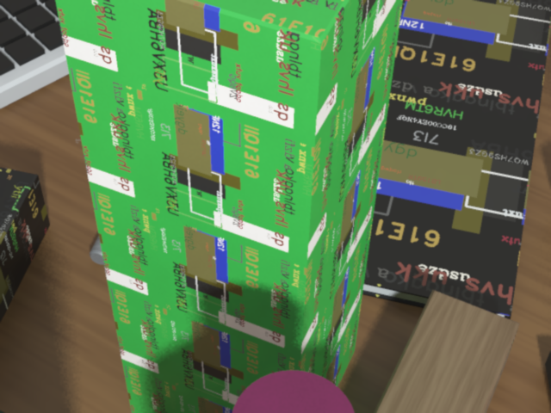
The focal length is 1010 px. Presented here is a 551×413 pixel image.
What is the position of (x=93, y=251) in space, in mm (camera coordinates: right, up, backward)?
(-85, -21, -471)

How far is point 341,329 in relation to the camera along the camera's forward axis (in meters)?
0.394

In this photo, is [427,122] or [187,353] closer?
[187,353]

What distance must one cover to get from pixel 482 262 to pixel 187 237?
20.0 cm

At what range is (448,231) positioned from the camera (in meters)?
0.482

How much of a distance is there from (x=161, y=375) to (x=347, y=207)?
11.1 centimetres

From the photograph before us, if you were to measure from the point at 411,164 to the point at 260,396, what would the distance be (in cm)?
28.3

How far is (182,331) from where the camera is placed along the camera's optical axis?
1.171ft

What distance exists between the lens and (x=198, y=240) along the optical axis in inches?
12.30

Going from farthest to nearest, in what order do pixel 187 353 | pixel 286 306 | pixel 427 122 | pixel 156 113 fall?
pixel 427 122
pixel 187 353
pixel 286 306
pixel 156 113

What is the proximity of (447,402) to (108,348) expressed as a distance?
0.151 m

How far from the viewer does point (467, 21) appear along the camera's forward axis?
1.921ft

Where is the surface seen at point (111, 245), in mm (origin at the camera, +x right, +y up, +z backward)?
(-54, -13, -336)

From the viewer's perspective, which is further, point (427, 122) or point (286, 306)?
point (427, 122)

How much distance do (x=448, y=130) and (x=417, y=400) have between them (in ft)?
0.585

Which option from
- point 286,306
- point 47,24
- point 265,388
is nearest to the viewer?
point 265,388

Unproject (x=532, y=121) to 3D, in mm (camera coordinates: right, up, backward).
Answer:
(135, 45, -532)

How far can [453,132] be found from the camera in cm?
52.6

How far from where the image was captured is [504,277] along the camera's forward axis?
46.5 centimetres

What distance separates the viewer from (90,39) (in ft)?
0.875

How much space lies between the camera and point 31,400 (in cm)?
43.0

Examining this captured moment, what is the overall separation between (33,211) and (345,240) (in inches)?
7.26

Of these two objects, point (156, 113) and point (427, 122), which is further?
point (427, 122)
